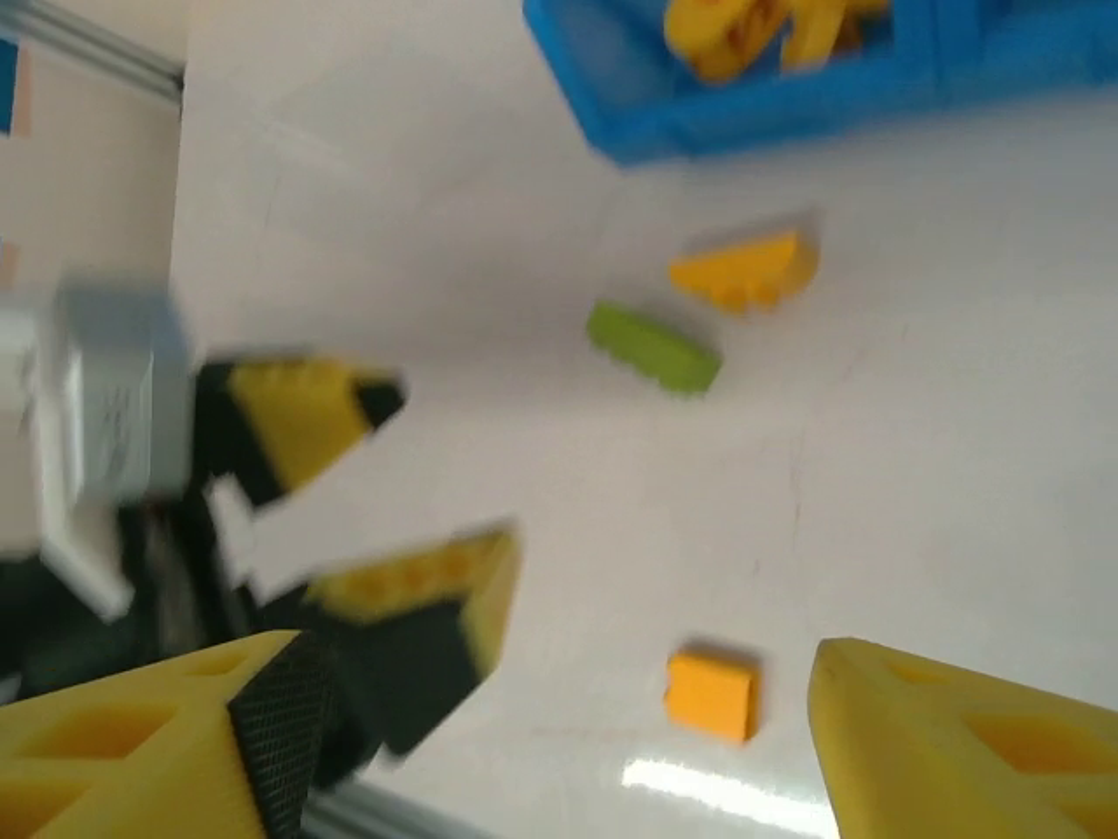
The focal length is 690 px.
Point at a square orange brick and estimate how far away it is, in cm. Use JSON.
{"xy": [713, 691], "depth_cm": 31.1}
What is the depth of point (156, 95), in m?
0.81
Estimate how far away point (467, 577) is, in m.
0.18
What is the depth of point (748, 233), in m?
0.34
